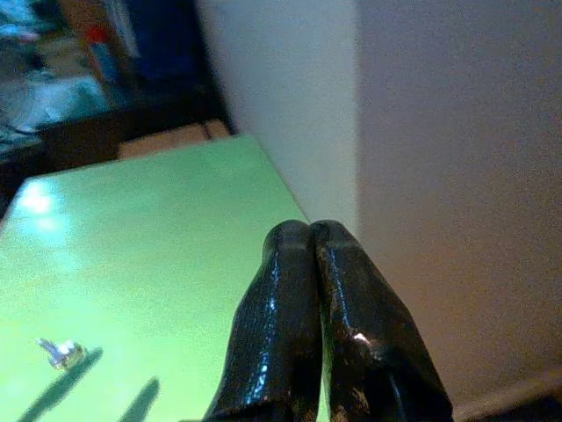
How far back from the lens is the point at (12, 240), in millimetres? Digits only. 562
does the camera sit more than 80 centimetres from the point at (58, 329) no
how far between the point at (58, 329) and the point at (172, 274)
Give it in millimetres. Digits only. 138
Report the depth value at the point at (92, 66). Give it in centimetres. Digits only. 119.0
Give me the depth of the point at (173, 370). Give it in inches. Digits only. 13.8
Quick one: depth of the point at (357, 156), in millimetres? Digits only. 267
